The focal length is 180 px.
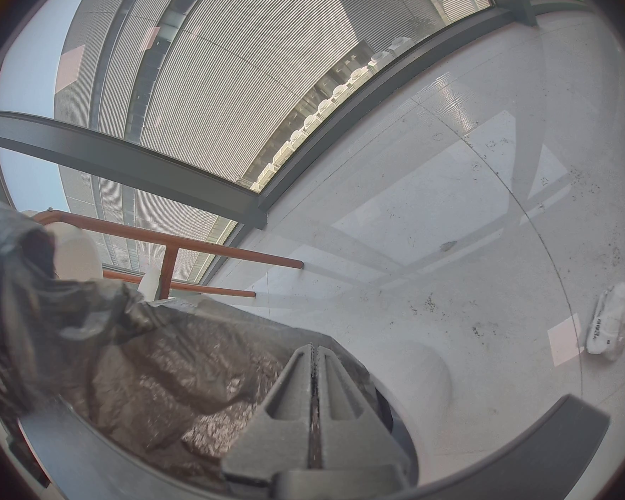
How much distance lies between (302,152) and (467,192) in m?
0.607

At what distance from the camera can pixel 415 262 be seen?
350 millimetres

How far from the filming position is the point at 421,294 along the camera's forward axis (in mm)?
321

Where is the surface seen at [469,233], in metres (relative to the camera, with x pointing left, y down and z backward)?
(-0.298, -0.033, -0.281)

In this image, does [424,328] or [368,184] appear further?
[368,184]

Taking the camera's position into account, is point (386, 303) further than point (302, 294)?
No

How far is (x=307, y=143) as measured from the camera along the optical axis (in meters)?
0.700

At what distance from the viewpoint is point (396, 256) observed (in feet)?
1.260

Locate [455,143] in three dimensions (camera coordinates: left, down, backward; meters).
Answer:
(-0.333, -0.254, -0.327)

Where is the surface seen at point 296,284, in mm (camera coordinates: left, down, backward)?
(55, 116, -612)

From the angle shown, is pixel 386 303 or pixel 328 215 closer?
pixel 386 303

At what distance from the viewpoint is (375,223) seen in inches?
17.56

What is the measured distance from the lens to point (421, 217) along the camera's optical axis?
1.188 ft

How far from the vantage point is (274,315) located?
655mm

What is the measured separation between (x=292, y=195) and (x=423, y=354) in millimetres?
734

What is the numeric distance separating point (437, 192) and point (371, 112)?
1.312 feet

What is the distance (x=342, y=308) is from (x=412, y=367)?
212 mm

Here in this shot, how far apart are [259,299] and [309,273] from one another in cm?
32.5

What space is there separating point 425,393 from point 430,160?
50.1 centimetres

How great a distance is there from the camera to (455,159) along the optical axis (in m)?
0.326

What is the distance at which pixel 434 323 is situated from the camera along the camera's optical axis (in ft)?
0.939
